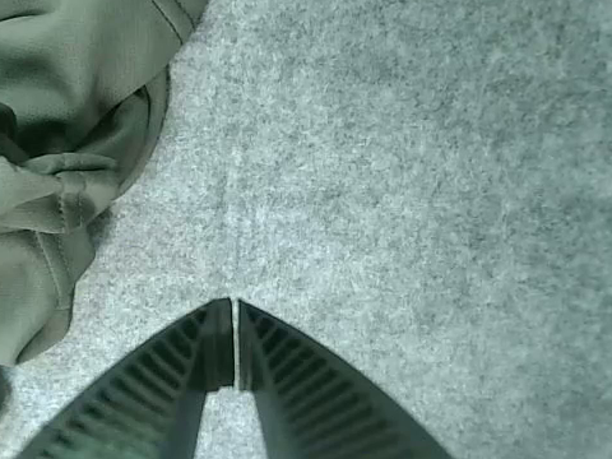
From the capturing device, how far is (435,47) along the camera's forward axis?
194mm

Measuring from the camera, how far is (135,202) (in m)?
0.205

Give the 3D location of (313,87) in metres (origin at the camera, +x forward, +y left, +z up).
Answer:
(0.194, -0.002, 0.048)

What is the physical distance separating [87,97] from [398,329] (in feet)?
0.483

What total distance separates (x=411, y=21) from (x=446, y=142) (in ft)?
0.142

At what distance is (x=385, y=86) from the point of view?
19.6 centimetres

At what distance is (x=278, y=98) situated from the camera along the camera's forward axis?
0.195m

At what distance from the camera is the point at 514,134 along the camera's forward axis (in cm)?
20.6

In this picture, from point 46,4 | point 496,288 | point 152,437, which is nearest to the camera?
point 152,437

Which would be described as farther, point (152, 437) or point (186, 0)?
point (186, 0)

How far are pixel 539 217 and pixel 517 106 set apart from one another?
0.142ft

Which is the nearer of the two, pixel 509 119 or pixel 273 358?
pixel 273 358

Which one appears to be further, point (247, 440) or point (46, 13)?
point (247, 440)

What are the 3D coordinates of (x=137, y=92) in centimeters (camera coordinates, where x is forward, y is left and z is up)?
(18.3, 5.5, 4.4)

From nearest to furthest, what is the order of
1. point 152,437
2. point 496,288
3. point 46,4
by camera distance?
point 152,437 → point 46,4 → point 496,288

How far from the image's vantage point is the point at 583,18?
19.1 centimetres

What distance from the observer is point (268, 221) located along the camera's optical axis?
21.2cm

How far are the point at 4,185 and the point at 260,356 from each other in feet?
0.281

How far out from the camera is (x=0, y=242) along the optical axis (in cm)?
17.5

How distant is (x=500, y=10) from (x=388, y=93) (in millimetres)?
42

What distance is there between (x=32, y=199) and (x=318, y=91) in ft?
0.318

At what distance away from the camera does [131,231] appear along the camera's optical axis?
8.23 inches

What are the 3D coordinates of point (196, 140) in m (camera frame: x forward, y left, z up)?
(0.198, 0.038, 0.031)
